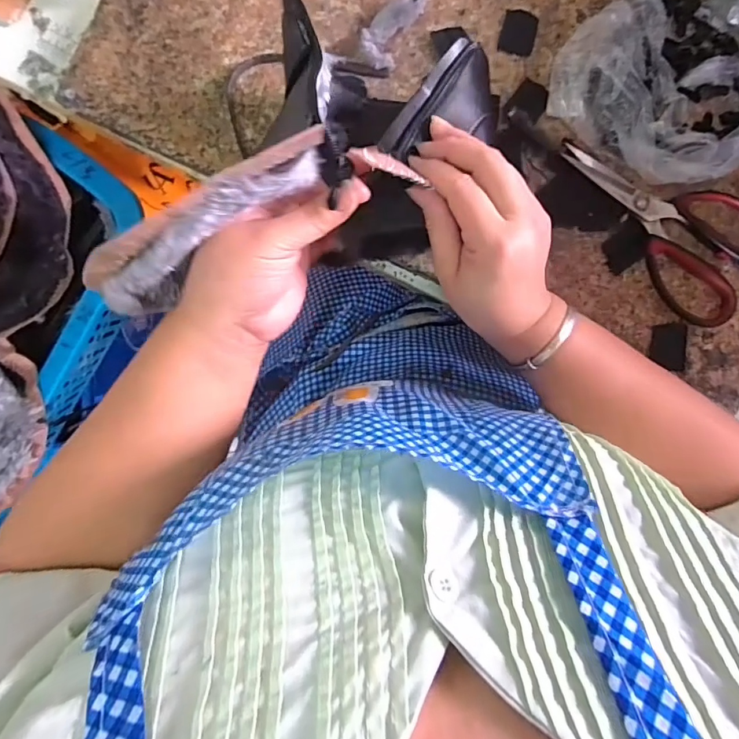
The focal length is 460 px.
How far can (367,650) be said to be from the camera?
17.5cm

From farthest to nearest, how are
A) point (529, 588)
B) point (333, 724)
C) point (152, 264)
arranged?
point (152, 264)
point (529, 588)
point (333, 724)

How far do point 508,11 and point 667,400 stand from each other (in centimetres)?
32.5

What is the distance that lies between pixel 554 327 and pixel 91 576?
0.982 ft

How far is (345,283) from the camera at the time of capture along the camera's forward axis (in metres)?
0.506

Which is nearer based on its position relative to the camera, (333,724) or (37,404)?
(333,724)

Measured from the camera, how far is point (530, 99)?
34.1cm

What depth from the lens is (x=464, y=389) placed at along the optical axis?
0.386 metres

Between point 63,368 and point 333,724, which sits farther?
point 63,368

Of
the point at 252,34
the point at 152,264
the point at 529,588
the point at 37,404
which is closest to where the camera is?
the point at 529,588

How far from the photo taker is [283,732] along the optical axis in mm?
162

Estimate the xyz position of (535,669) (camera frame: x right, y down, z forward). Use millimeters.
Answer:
(58, 102, 168)

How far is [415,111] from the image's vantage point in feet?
0.889

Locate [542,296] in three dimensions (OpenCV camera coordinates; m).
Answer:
(0.111, -0.048, 0.281)

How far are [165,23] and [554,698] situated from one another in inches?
18.52

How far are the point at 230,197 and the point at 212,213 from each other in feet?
0.038

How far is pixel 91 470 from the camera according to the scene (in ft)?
0.919

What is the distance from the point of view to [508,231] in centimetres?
23.8

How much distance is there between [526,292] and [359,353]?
0.205m

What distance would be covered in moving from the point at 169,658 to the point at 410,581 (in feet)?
0.295

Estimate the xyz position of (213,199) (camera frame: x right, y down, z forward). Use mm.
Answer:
(-71, -80, 212)

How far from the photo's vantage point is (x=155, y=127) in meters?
0.348

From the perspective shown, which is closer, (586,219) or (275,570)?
(275,570)
